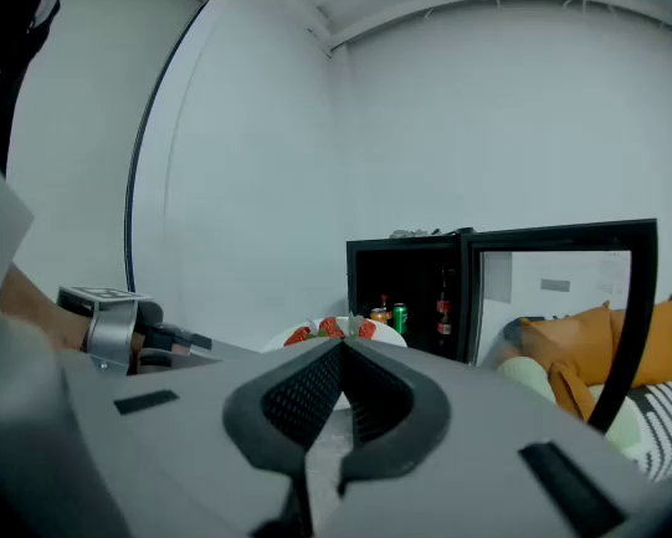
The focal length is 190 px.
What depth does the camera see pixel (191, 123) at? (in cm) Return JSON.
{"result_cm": 43.9}
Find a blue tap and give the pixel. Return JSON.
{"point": null}
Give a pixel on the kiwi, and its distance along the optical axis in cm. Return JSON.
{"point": null, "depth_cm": null}
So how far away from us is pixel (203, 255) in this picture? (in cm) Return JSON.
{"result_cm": 53.6}
